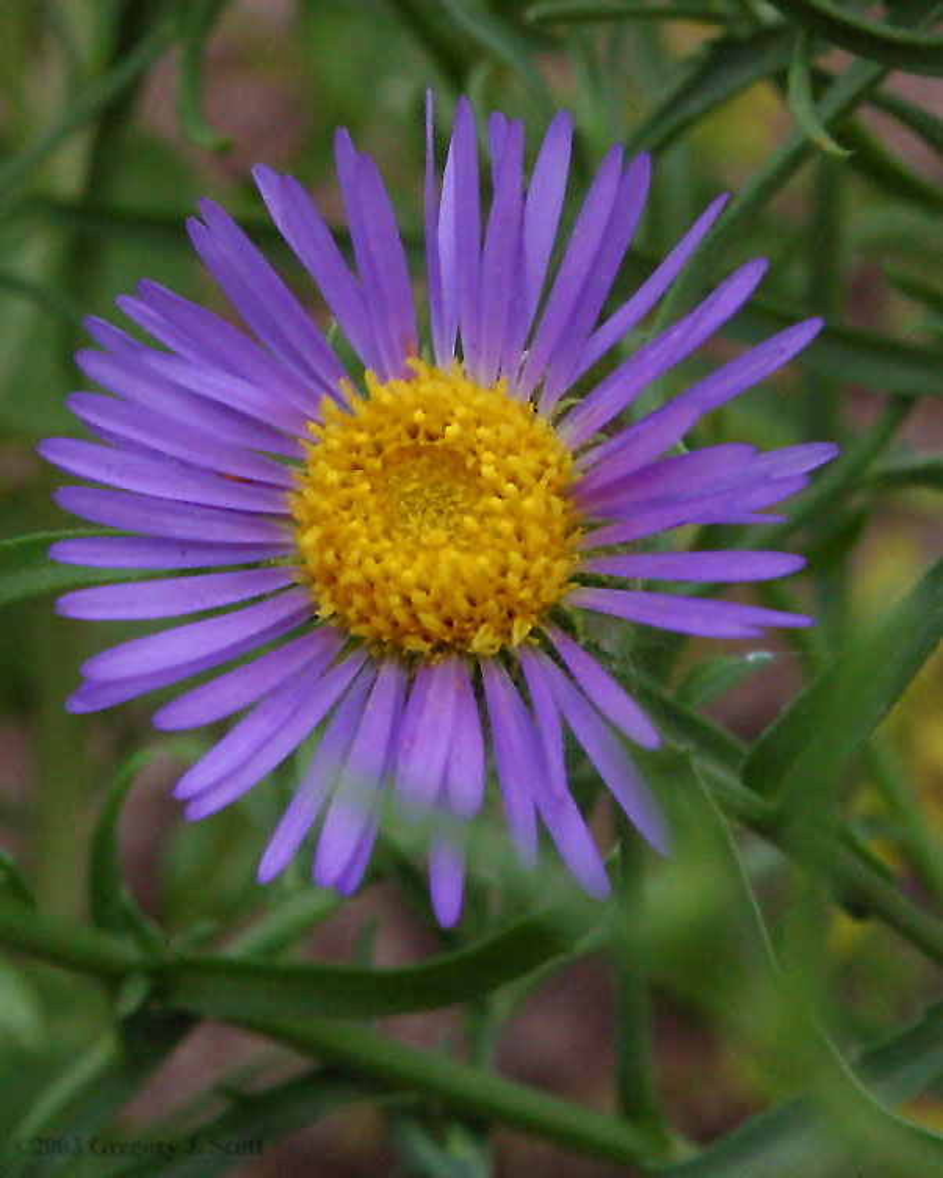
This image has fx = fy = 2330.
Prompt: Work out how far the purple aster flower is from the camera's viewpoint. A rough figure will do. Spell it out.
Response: twelve centimetres

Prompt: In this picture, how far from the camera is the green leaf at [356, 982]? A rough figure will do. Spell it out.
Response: twelve centimetres

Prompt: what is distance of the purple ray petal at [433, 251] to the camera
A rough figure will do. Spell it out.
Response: eleven centimetres

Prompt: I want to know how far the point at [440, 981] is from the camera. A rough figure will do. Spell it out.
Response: eleven centimetres

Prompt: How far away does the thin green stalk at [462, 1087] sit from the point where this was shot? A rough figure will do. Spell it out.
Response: thirteen centimetres

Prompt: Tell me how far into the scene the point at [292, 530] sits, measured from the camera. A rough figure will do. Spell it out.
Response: twelve centimetres

